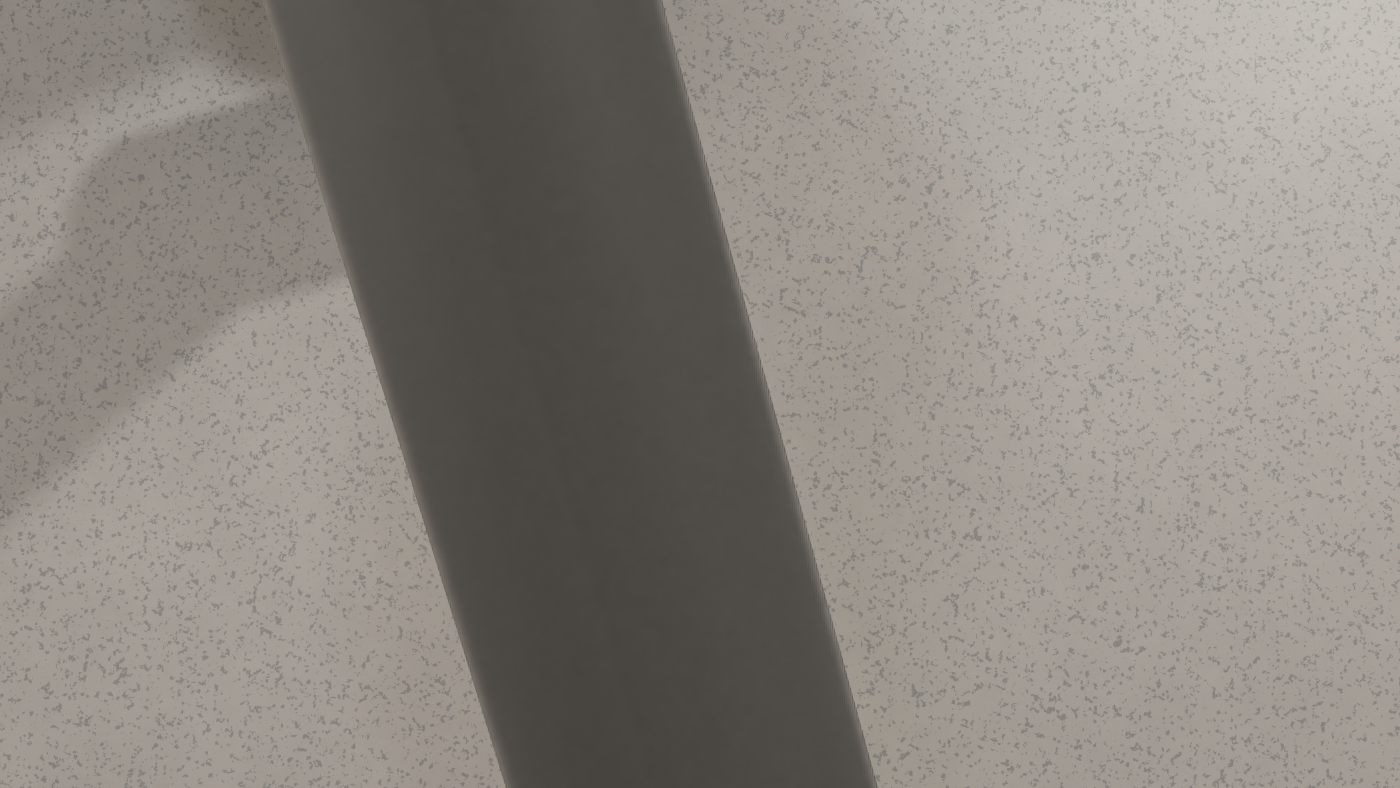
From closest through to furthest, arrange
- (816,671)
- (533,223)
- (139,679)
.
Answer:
(533,223)
(816,671)
(139,679)

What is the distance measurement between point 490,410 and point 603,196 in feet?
0.10

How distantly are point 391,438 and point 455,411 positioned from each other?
0.56 metres

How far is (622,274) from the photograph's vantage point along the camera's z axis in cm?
29.7

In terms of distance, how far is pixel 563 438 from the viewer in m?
0.30

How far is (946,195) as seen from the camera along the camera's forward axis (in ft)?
2.85

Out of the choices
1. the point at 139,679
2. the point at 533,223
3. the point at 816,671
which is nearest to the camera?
the point at 533,223

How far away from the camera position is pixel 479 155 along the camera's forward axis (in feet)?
0.95

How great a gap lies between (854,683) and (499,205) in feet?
1.86

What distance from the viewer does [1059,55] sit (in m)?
0.88

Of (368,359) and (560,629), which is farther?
(368,359)

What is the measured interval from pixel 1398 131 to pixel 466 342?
2.131 ft

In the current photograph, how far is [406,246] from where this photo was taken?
0.973 ft

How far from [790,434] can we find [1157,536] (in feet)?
0.45

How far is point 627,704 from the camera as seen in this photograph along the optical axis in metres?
0.31

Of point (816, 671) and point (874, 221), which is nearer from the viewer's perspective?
point (816, 671)

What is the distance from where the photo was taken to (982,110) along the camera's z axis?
874 mm

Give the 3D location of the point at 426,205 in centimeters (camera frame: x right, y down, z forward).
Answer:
(-3.4, -2.4, 29.4)

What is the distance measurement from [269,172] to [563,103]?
597mm

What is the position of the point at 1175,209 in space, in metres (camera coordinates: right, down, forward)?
(0.175, -0.068, 0.868)

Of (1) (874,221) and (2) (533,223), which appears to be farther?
(1) (874,221)

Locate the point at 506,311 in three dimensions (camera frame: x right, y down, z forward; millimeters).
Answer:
(-24, -10, 295)

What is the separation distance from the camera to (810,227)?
0.87 m
